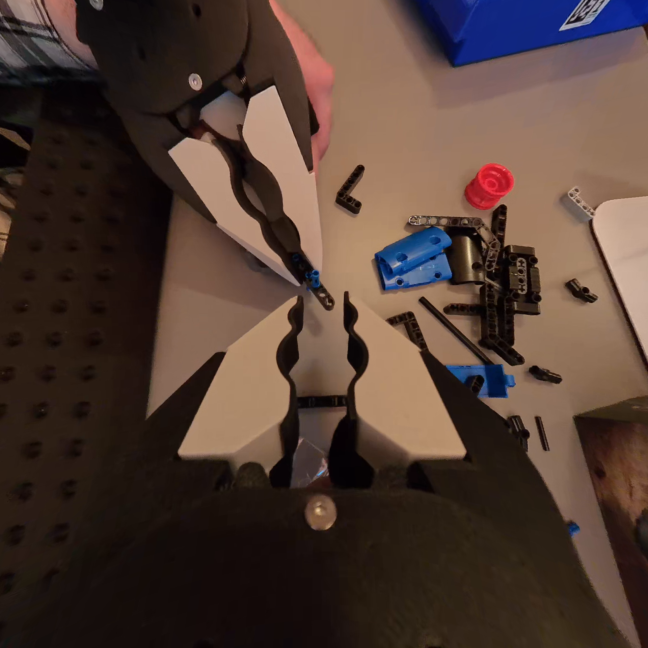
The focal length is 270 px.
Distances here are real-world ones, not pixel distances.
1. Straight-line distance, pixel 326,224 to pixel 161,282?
138 millimetres
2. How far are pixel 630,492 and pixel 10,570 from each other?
363 millimetres
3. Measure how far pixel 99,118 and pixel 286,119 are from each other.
179 millimetres
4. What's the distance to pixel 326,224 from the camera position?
229 millimetres
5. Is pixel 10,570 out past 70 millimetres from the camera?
Yes
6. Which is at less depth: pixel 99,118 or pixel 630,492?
Pixel 630,492
